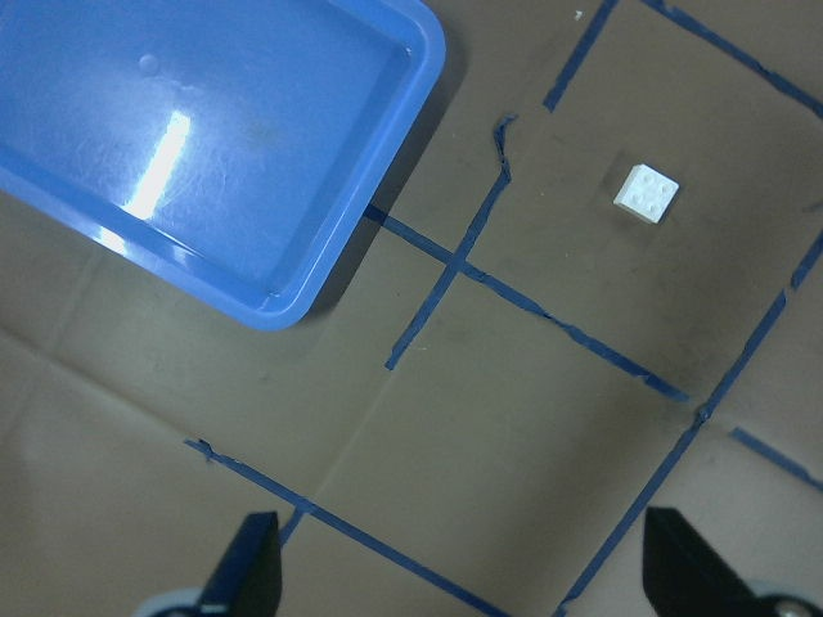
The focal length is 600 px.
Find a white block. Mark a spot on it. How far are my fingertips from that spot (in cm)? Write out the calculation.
Where the fingertips would meet: at (458, 523), depth ~ 16.0 cm
White block: at (647, 193), depth ~ 44.2 cm
Forward = object depth - fingertip depth = 44.2 - 16.0 = 28.2 cm
Right of the fingertips ~ 16.1 cm
Down from the fingertips ~ -14.3 cm
Total distance = sqrt(forward**2 + right**2 + down**2) = sqrt(28.2**2 + 16.1**2 + (-14.3)**2) = 35.5 cm
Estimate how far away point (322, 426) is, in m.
0.49
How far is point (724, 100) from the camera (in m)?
0.45
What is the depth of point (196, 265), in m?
0.47
